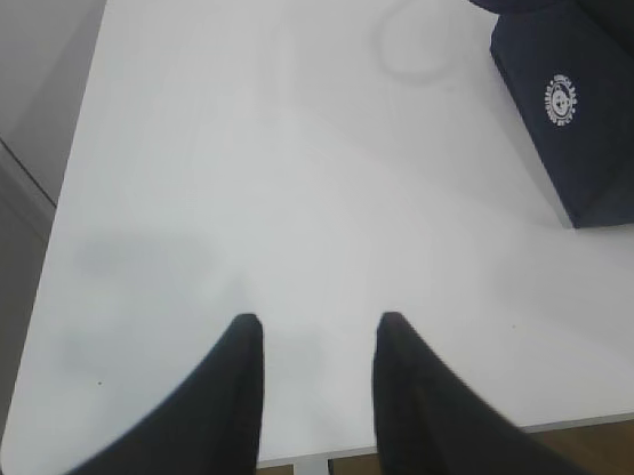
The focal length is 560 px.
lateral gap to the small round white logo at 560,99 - right by 6.7 in
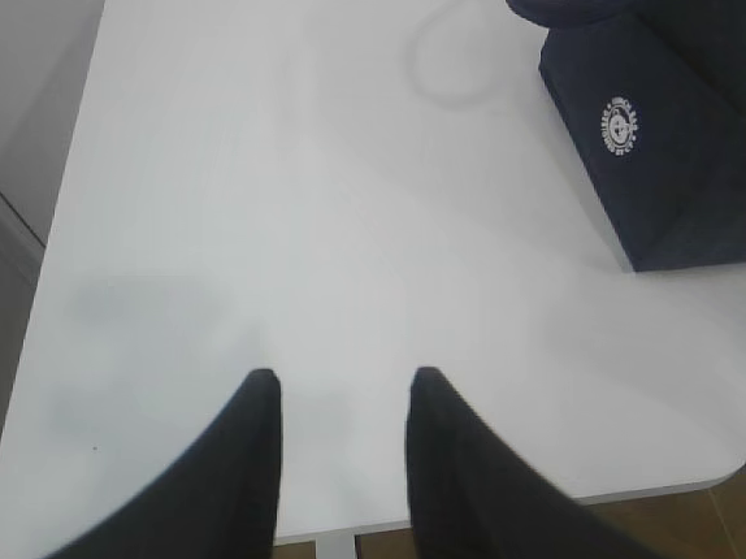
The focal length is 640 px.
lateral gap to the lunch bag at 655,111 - right by 6.8 in
